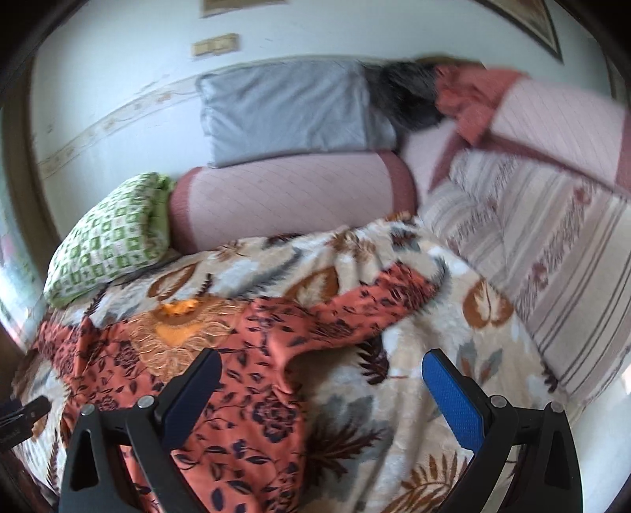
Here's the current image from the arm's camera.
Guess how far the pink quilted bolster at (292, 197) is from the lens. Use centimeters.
67.1 cm
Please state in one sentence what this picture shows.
The picture shows a red floral garment spread out on a leaf-patterned cover, surrounded by cushions and pillows, with black gripper jaws in the foreground.
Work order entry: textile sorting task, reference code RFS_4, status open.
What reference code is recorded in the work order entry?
The recorded reference code is RFS_4.
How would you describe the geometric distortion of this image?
The image shows a wide-angle, fisheye-like distortion, with the edges of the scene appearing curved.
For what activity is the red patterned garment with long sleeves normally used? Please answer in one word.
Wearing
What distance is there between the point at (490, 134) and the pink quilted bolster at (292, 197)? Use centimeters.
63.1 cm
